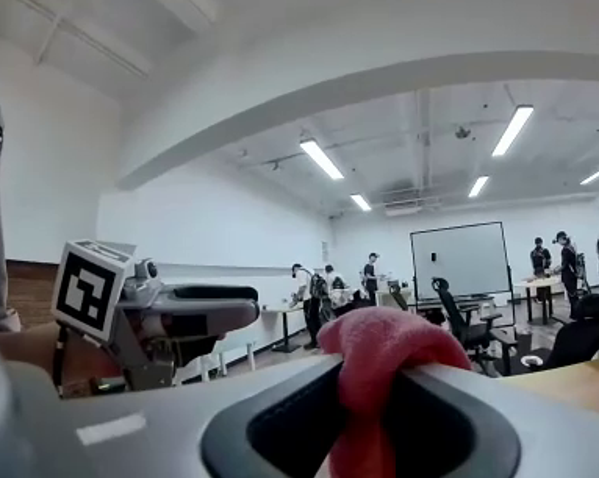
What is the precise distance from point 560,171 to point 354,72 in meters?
6.919

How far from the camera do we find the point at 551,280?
244.6 cm

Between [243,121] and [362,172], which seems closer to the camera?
[243,121]

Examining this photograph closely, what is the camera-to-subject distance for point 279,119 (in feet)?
4.439

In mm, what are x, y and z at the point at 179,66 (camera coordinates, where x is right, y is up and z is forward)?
(-1104, 1433, 1770)

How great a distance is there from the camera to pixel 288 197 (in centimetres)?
529.9

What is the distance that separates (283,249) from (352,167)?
7.200 feet

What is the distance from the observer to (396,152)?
401.5 cm

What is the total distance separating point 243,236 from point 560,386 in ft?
13.690

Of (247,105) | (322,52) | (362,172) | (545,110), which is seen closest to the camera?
(322,52)

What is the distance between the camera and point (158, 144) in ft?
5.527

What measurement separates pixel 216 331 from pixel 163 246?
313.0 centimetres

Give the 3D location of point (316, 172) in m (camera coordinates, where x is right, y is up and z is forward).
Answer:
(0.314, 1.340, 4.718)

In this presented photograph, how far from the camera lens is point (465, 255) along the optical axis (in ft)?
7.935

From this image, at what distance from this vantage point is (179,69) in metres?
1.760

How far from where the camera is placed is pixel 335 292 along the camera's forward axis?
2.915 m

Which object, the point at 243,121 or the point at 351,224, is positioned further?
the point at 351,224

